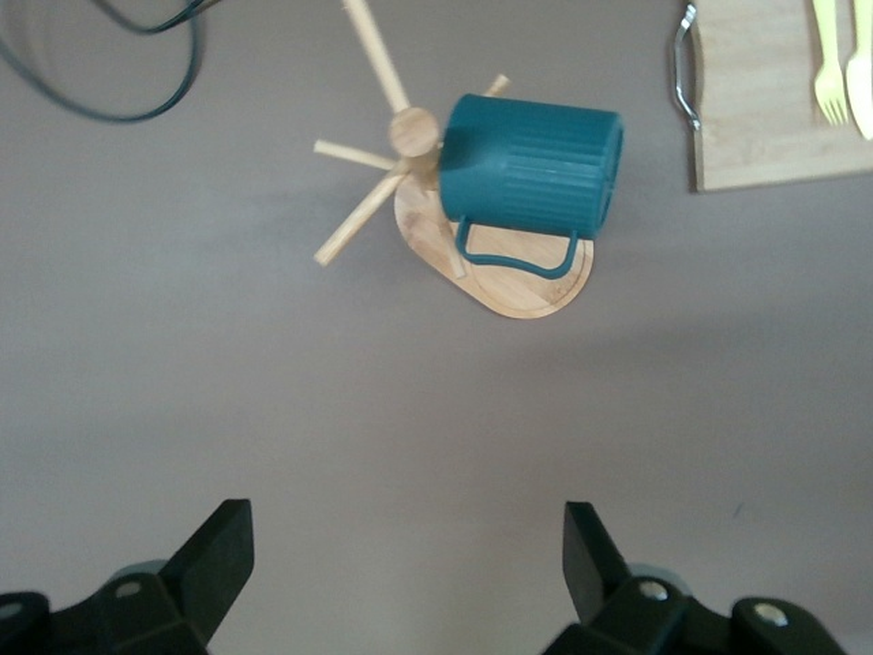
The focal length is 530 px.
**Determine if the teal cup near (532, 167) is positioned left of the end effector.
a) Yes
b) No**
b) No

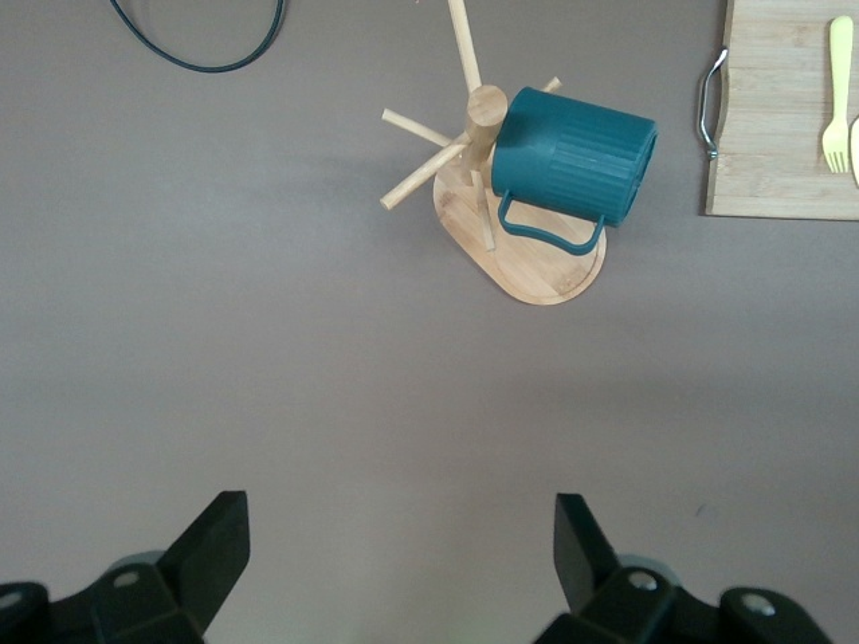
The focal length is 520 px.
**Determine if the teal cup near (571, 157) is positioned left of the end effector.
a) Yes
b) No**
b) No

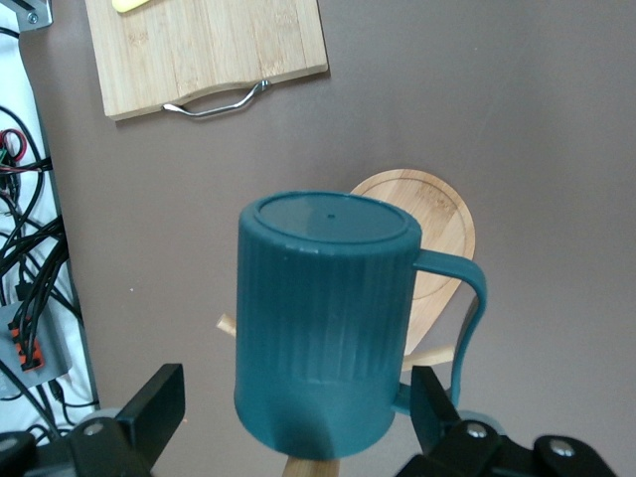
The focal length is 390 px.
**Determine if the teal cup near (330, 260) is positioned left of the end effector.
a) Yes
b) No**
b) No

